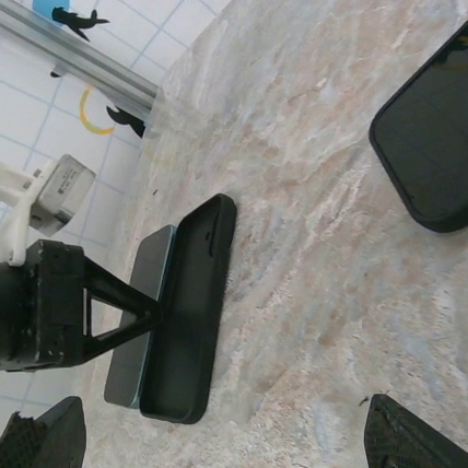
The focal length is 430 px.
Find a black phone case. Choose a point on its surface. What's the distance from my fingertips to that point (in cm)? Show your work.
Where the fingertips would meet: at (226, 419), depth ≈ 9.5 cm
Black phone case: at (183, 350), depth ≈ 27.6 cm
Ahead = object depth - fingertip depth = 27.6 - 9.5 = 18.1 cm
Right of the fingertips ≈ -2.4 cm
Down from the fingertips ≈ 2.2 cm
Distance = sqrt(ahead^2 + right^2 + down^2) = sqrt(18.1^2 + (-2.4)^2 + 2.2^2) = 18.4 cm
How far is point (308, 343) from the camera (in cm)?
19.3
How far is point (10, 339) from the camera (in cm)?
22.4
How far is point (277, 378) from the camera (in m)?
0.203
